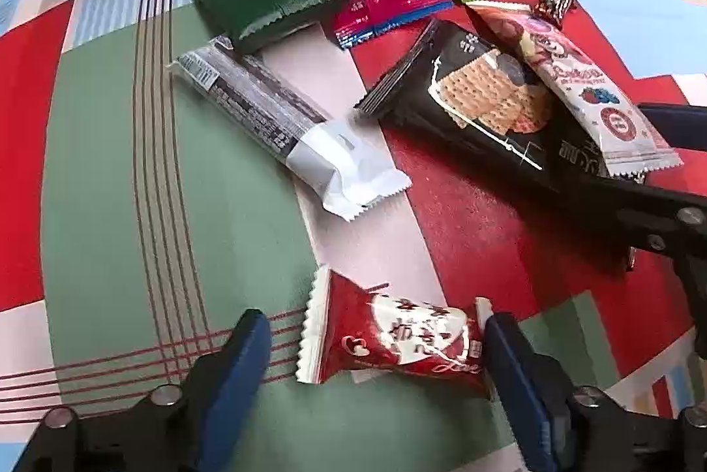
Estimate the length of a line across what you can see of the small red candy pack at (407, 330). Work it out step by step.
True size ≈ 5.1 cm
Edge pixels: (304, 323), (479, 335)
Size in pixels = sqrt((479 - 304)^2 + (335 - 323)^2) = 175 px
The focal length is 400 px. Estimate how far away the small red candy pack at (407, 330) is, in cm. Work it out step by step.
Depth = focal length * true size / size in pixels = 400 * 5.1 / 175 = 11.7 cm
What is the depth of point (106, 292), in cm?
11.9
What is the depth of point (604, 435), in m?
0.06
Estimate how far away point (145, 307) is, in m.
0.12
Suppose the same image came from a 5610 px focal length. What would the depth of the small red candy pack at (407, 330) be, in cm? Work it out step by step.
Depth = focal length * true size / size in pixels = 5610 * 5.1 / 175 = 163.5 cm
